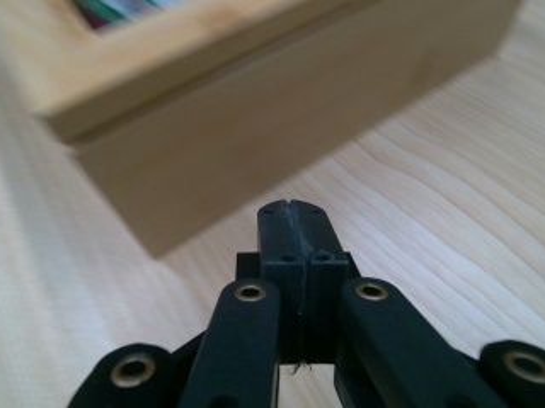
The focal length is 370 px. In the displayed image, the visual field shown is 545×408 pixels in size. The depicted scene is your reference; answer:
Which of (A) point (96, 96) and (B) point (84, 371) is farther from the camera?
(B) point (84, 371)

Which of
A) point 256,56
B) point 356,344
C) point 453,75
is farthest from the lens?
point 453,75

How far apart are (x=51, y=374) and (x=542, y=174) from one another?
222mm

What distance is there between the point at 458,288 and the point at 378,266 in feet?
0.10

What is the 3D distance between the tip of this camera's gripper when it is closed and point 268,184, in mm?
65

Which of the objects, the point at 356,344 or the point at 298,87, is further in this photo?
the point at 298,87

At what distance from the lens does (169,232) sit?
157 mm

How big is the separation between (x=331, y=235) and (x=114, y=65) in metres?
0.07

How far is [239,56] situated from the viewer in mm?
118

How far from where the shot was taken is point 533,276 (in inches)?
5.75

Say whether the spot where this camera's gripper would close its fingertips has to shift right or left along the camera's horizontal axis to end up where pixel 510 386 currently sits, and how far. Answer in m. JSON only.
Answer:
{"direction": "right", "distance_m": 0.028}

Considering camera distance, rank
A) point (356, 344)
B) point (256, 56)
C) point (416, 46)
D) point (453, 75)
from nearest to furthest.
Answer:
point (356, 344) → point (256, 56) → point (416, 46) → point (453, 75)

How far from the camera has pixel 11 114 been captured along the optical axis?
0.706 ft

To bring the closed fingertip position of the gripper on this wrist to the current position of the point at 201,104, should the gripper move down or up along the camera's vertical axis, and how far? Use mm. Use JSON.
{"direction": "up", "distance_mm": 39}

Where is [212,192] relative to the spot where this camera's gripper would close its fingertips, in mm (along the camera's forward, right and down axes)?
(44, -30, -11)

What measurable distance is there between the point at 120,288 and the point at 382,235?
0.11 meters

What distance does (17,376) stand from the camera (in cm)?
13.6

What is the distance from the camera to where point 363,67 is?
6.33 inches

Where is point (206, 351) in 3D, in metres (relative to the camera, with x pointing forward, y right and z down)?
(0.054, -0.010, 0.022)

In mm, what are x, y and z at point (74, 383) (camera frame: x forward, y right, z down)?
(134, -74, 67)

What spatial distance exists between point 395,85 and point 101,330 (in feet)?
0.57

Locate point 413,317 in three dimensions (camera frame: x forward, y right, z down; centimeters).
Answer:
(6.3, 2.4, 1.9)

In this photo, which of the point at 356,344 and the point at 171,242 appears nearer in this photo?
the point at 356,344

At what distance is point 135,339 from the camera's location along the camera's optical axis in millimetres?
141

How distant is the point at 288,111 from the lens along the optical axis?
150mm

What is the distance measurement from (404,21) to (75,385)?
0.19 metres

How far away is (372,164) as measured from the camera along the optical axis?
0.18 metres
